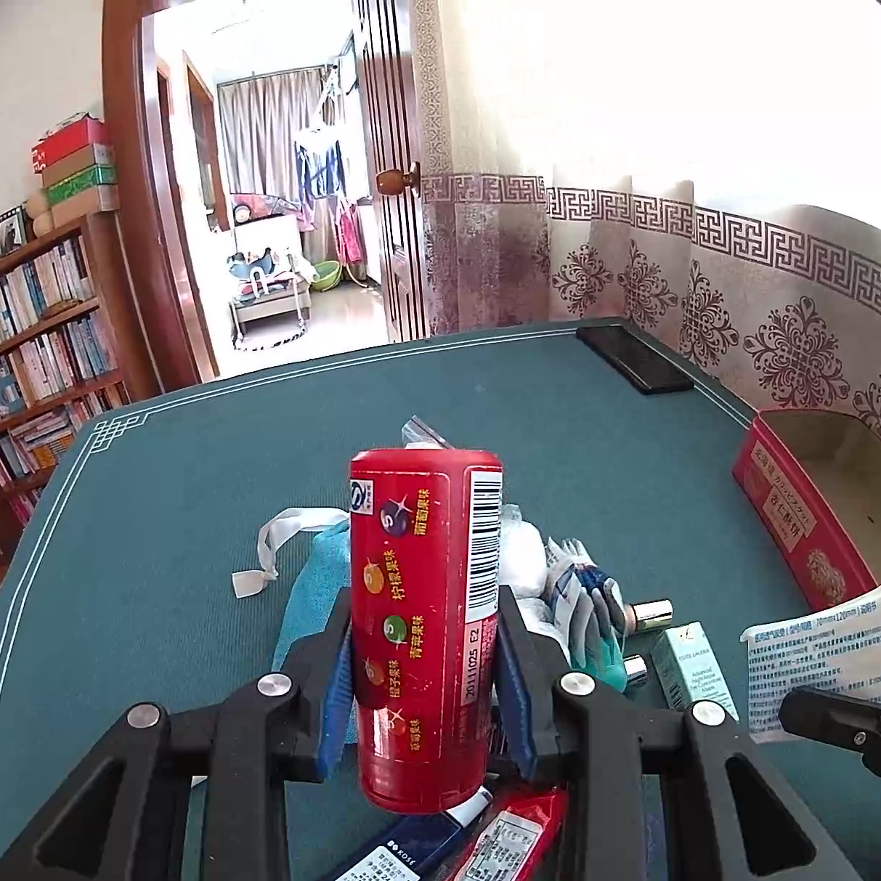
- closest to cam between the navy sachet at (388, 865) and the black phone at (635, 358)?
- the navy sachet
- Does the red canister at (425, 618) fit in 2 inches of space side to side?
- yes
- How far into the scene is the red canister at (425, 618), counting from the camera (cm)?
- 8.9 centimeters
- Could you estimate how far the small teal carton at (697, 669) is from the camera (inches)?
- 7.1 inches
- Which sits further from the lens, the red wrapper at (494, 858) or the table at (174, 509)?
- the table
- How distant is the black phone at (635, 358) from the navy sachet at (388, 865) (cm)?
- 52.3 centimeters
